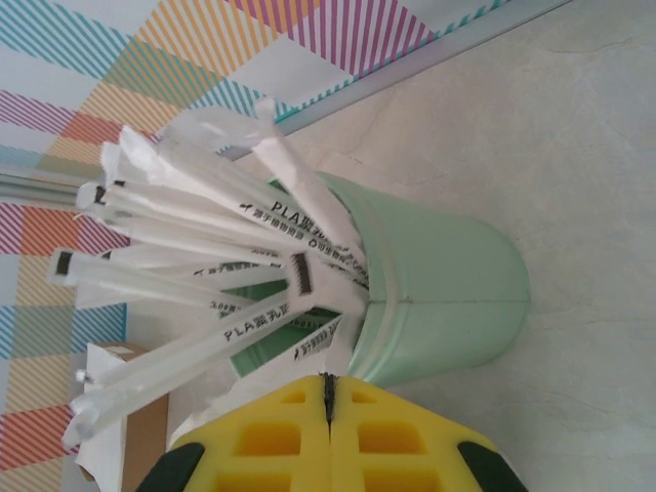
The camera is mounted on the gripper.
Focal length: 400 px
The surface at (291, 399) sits 0.080m from the camera.
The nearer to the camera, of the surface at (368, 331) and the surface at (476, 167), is the surface at (368, 331).
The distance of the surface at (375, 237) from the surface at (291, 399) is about 0.083m.
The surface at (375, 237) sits 0.151m from the camera.
